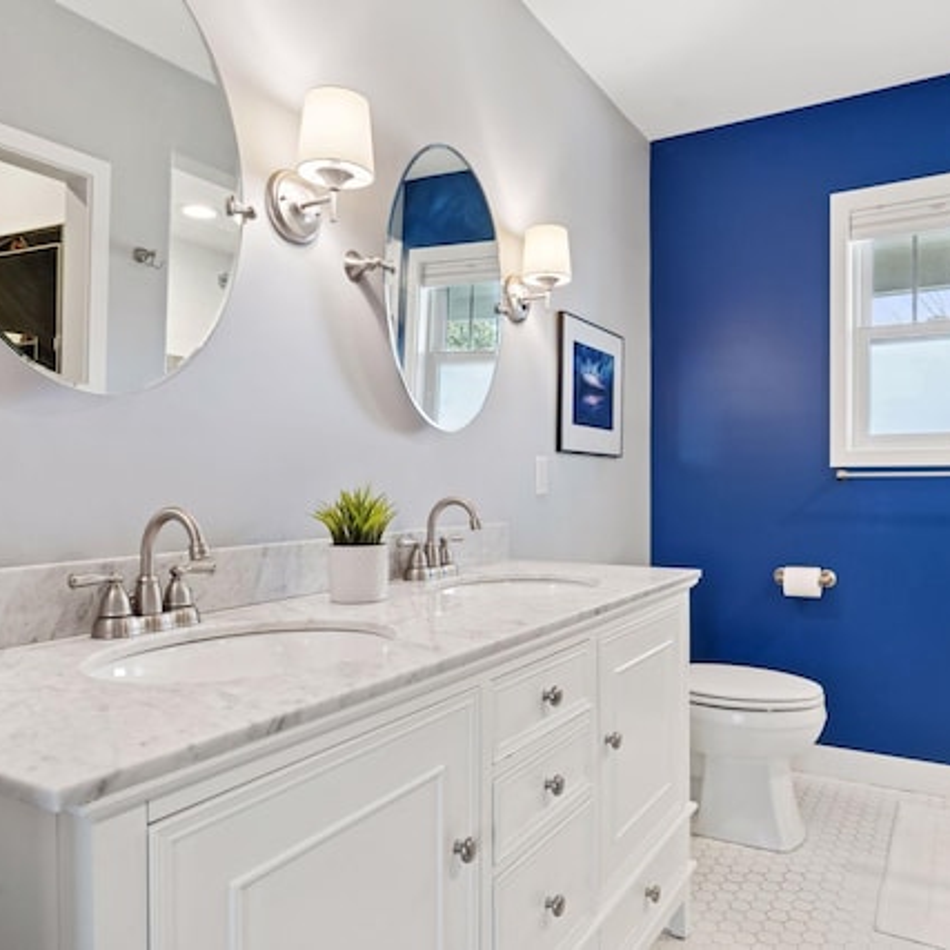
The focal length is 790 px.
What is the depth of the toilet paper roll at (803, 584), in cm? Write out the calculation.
Opposite edges: (776, 580), (824, 580)
Real size ≈ 16.5 cm
Size in the image = 824 - 776 = 48 px
Distance = focal length · real size / size in the image = 790 · 16.5 / 48 = 271.6 cm
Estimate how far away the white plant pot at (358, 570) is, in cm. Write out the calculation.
Opposite edges: (328, 574), (389, 574)
Real size ≈ 10.5 cm
Size in the image = 389 - 328 = 61 px
Distance = focal length · real size / size in the image = 790 · 10.5 / 61 = 136.0 cm
